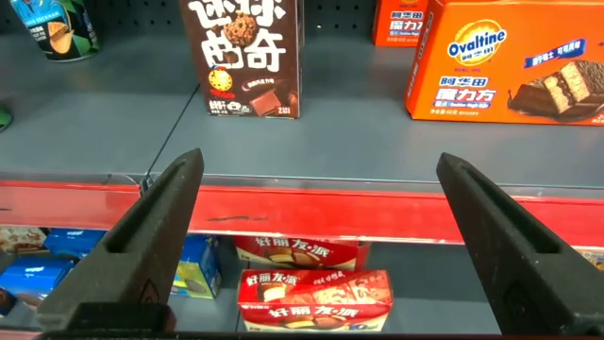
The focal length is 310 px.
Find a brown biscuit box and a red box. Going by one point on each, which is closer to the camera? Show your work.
Brown biscuit box: at (243, 32), depth ≈ 26.3 cm
Red box: at (293, 300), depth ≈ 47.0 cm
Comparison: 26.3 < 47.0
Answer: brown biscuit box
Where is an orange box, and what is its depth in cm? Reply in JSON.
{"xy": [508, 69], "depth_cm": 24.8}
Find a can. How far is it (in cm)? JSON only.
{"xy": [55, 19], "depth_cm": 36.9}
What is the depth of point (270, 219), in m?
0.240
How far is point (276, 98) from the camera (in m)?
0.291
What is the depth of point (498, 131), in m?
0.274
